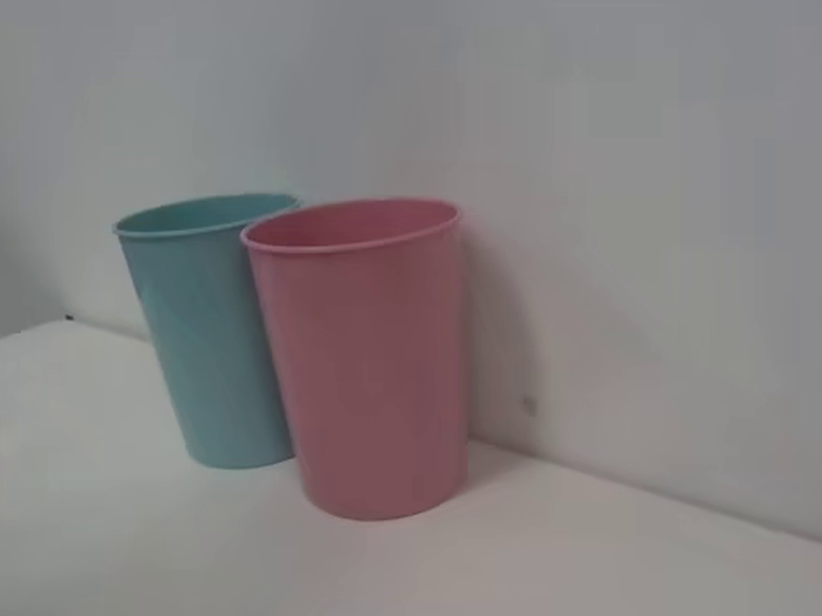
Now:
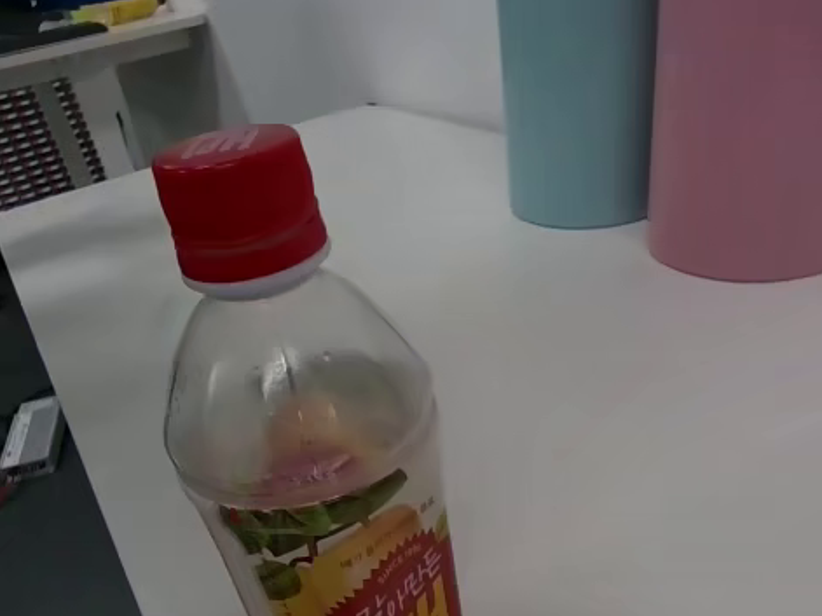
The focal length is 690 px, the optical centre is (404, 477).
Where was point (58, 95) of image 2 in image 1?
out of view
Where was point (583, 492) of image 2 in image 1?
out of view
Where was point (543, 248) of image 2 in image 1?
[209, 494]
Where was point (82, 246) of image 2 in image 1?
out of view
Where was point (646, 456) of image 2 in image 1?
out of view
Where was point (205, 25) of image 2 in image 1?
out of view
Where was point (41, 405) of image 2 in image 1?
out of view
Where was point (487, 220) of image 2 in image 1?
[162, 462]
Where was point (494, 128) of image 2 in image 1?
hidden
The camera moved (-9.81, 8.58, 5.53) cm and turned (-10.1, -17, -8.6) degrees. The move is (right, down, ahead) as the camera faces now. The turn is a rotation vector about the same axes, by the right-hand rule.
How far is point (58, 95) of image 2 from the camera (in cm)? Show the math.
In image 1: out of view, so can't triangulate
Depth by eye ≈ 249.2 cm
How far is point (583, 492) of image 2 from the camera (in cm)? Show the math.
In image 1: out of view, so can't triangulate
Depth by eye ≈ 34.6 cm
